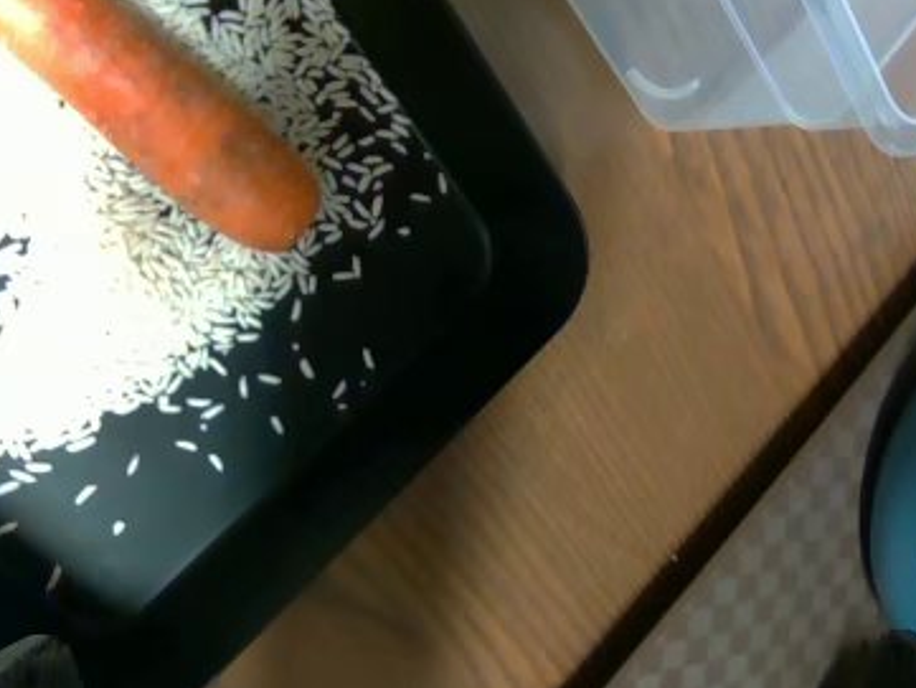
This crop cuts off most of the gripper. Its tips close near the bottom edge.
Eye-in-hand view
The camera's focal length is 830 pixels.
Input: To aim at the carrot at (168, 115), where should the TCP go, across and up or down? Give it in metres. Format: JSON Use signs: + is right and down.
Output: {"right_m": -0.069, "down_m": -0.045}
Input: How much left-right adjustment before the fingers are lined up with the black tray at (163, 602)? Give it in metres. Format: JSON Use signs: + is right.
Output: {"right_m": -0.086}
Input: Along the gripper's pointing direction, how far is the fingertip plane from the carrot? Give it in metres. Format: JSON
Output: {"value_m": 0.126}
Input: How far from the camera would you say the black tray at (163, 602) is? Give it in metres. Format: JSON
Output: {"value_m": 0.232}
